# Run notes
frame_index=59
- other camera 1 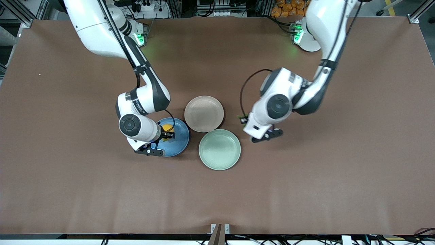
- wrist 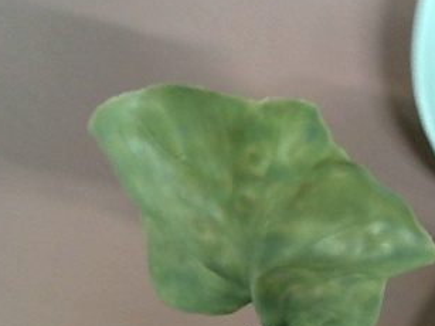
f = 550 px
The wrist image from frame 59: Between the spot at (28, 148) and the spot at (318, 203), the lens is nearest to the spot at (318, 203).
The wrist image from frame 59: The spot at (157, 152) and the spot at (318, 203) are 5 cm apart.
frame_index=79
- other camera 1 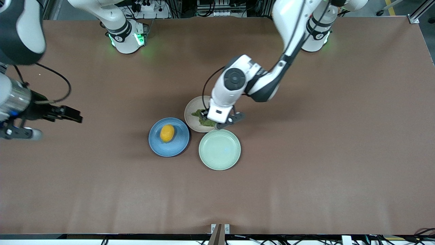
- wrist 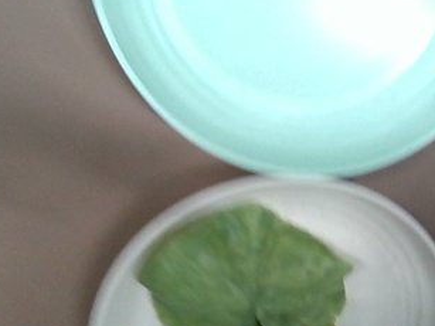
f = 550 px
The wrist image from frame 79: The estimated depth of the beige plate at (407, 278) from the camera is 29 cm.
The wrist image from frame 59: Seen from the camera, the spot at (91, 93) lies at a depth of 28 cm.
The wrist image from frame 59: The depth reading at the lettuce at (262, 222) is 15 cm.
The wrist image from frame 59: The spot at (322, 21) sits 25 cm from the camera.
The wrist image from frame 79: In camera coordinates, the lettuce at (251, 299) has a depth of 28 cm.
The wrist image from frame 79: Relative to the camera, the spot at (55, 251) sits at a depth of 30 cm.
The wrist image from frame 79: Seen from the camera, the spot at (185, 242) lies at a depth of 28 cm.
